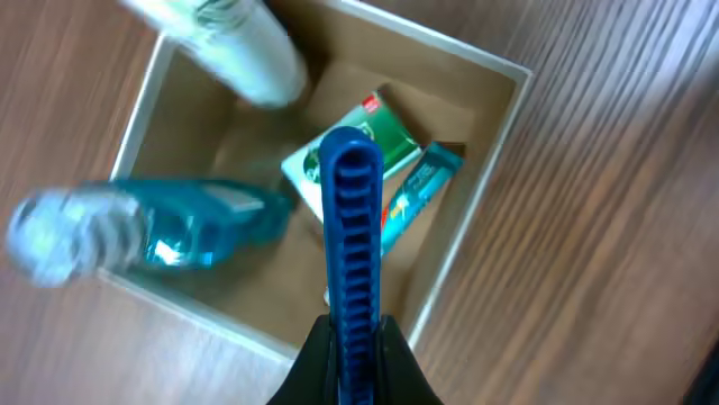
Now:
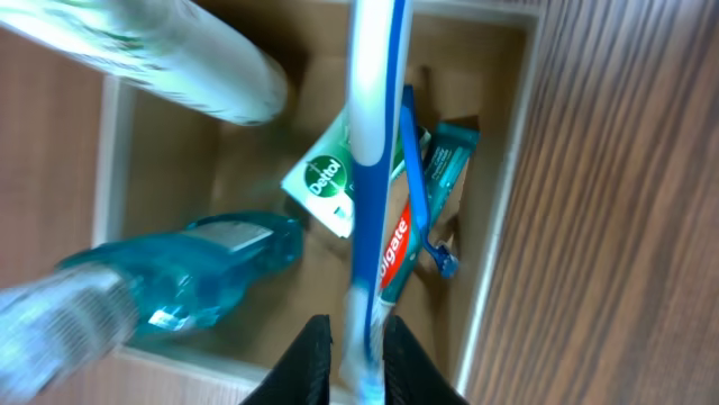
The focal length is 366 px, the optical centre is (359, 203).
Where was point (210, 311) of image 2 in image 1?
[206, 254]
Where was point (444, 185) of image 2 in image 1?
[421, 196]
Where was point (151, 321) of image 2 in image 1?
[154, 249]
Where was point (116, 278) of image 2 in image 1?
[136, 206]
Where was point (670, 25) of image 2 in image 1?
[635, 107]
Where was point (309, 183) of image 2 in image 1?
[306, 169]
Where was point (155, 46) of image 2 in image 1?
[221, 26]
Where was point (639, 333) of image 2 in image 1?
[561, 361]
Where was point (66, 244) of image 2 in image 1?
[62, 176]
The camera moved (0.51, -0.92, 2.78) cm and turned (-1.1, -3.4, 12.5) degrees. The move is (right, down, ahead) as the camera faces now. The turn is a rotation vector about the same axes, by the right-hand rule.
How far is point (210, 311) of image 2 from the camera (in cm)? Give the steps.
In image 1: (206, 254)
Lens distortion: small
With the camera's turn undone = (206, 254) rotated by (1.1, 3.4, -12.5) degrees = (245, 275)
Parallax in y = 275 - 311 = -36 px
Pixels from centre = 275 - 203 = 72 px
Depth = (focal length * move down - pixels from centre * move ahead) / parallax = (366 * (-0.92) - 72 * 2.78) / (-36) = (-336.72 - 200.16) / (-36) = -536.88 / (-36) = 14.9 cm
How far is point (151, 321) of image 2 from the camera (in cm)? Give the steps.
In image 1: (154, 249)
Lens distortion: small
With the camera's turn undone = (154, 249) rotated by (1.1, 3.4, -12.5) degrees = (195, 280)
Parallax in x = 195 - 151 = 44 px
Pixels from centre = 195 - 359 = -164 px
Depth = (focal length * move right - pixels from centre * move ahead) / parallax = (366 * 0.51 - (-164) * 2.78) / 44 = (186.66 - (-455.92)) / 44 = 642.58 / 44 = 14.6 cm
